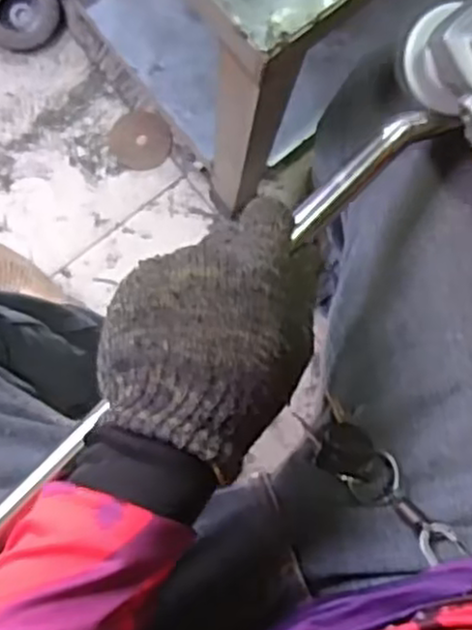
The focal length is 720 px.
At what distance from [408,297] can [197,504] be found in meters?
0.18

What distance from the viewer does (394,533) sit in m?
0.40

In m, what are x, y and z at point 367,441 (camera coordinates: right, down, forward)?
(0.078, 0.074, 0.427)

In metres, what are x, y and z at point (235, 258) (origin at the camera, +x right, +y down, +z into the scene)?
(0.000, -0.028, 0.351)

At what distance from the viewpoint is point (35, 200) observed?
0.92 m

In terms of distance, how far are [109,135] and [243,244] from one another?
619 millimetres

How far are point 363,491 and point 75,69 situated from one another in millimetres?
706

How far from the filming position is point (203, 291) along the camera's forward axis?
350 mm

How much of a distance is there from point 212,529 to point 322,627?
0.306 ft

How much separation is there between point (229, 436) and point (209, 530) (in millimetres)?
109

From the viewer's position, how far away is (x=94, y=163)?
0.92 metres

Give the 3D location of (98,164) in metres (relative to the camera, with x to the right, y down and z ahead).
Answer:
(-0.173, -0.193, 0.923)

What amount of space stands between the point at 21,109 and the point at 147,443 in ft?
2.31

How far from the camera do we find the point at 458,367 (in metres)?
0.41

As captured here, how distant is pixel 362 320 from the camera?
44.9cm

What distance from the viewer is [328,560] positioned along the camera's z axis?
1.275ft

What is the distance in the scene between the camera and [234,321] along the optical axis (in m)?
0.34

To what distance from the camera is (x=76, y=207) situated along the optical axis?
92.0 cm
